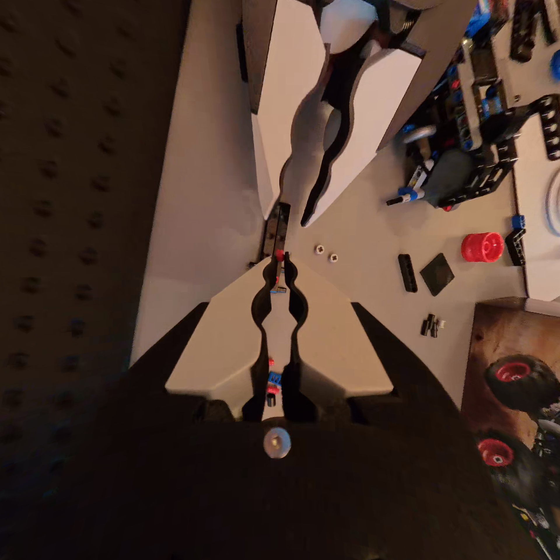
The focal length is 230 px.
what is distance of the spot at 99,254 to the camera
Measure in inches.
5.5 in
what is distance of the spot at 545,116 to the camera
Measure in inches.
5.8 in
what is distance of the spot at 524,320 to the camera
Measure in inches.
8.7 in
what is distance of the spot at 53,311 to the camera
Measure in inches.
5.3 in
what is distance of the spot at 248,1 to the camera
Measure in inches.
3.5 in
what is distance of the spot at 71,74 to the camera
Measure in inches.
5.0 in
